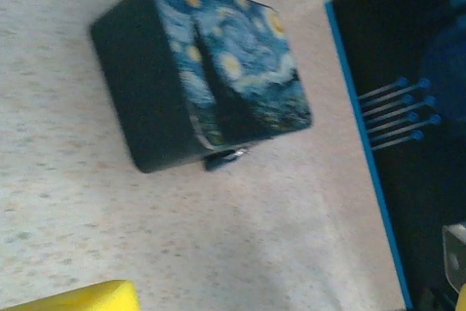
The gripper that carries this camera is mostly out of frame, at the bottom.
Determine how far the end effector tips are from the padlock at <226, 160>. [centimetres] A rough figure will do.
That's about 26 centimetres.
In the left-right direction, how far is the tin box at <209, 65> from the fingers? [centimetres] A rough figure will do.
Roughly 6 centimetres left for the tin box at <209, 65>.
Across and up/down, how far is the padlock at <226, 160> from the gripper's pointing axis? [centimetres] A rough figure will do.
To line the gripper up with the padlock at <226, 160> in its own frame, it should move 6 centimetres left and 8 centimetres down.
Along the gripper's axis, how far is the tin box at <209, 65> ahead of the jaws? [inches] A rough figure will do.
Roughly 8 inches ahead of the tips.
